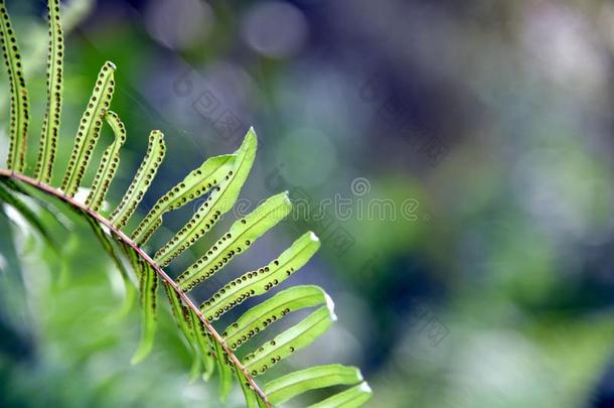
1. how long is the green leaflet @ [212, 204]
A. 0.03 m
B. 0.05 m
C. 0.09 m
B
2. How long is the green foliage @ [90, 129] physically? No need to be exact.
0.04 m
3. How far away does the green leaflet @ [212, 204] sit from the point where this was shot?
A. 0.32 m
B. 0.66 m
A
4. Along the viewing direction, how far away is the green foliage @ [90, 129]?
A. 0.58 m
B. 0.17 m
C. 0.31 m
C
